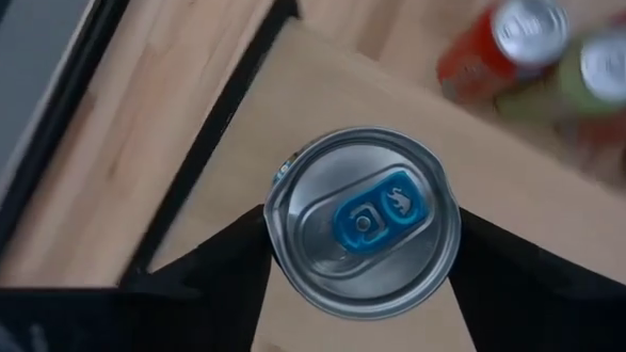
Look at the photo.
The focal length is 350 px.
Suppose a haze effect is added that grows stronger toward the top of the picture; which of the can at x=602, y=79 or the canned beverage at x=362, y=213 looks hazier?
the can
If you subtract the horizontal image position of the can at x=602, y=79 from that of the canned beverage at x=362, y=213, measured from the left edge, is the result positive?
no
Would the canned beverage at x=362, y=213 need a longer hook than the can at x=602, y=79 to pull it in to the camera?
no
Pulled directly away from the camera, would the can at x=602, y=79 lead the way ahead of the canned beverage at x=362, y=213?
yes
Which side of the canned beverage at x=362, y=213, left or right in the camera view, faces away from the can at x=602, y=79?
left
